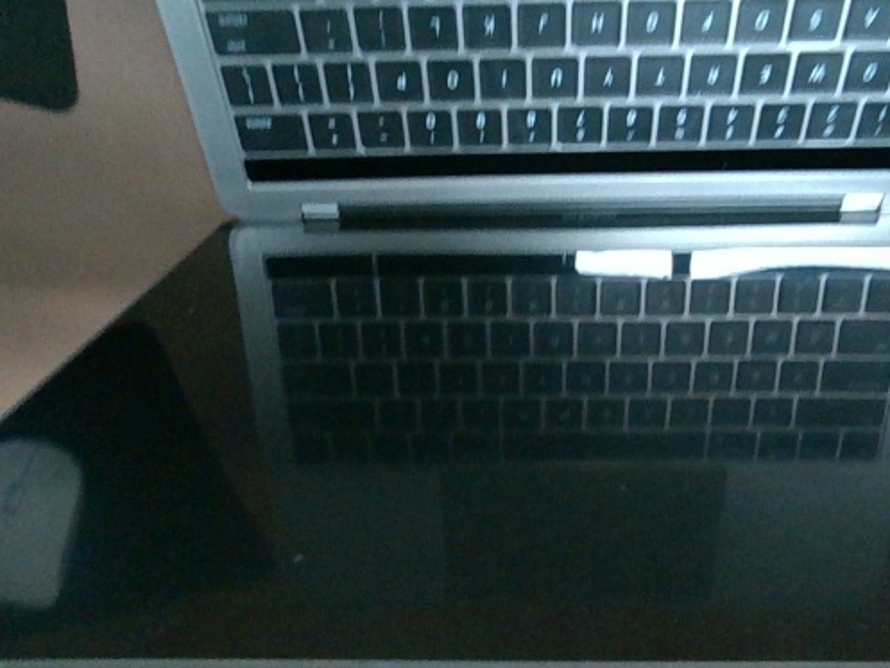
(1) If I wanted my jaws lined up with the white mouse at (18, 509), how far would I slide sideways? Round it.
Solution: 9 cm to the left
